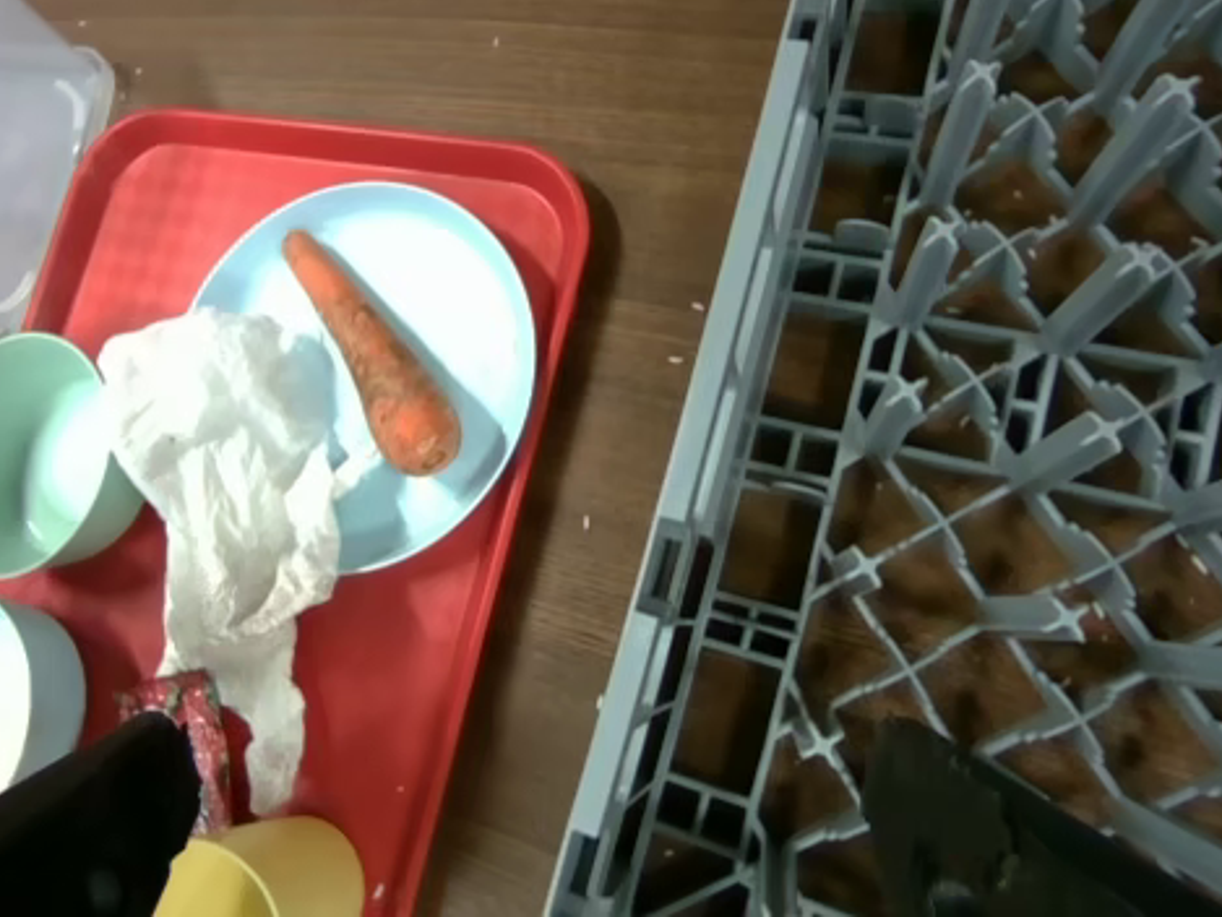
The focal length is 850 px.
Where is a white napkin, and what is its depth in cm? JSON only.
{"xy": [222, 425], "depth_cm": 35.9}
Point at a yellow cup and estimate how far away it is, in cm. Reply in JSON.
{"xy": [274, 868], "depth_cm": 29.9}
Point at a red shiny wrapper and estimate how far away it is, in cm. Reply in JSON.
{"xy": [186, 694], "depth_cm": 38.5}
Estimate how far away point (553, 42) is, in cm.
41.0
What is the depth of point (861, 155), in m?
0.343
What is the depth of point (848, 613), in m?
0.320
